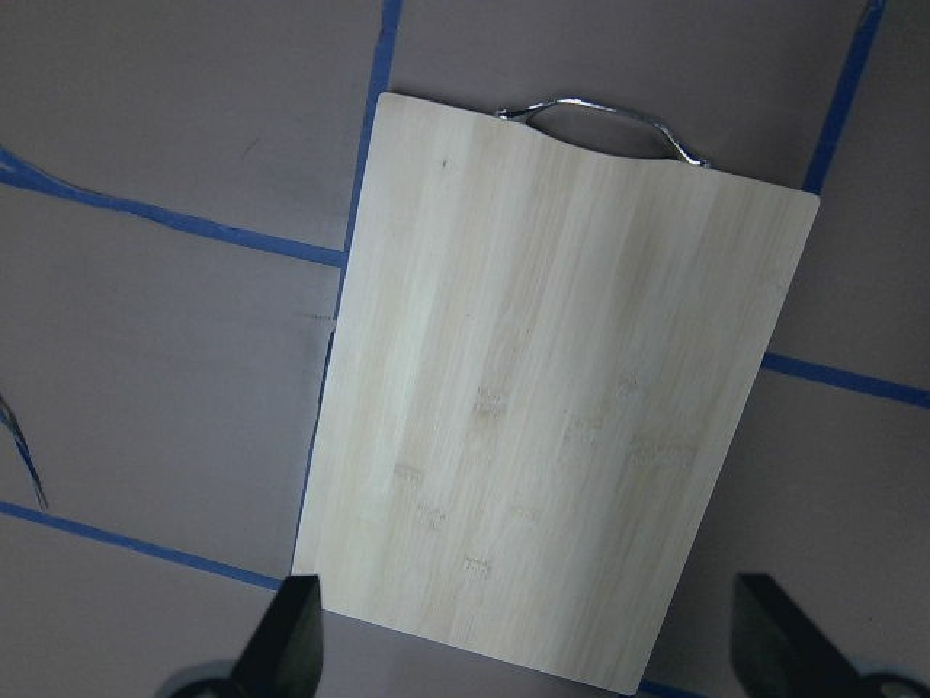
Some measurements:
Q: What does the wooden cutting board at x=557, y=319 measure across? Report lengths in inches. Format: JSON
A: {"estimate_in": 9.4}
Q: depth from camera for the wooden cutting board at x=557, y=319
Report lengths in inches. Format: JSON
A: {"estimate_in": 15.2}
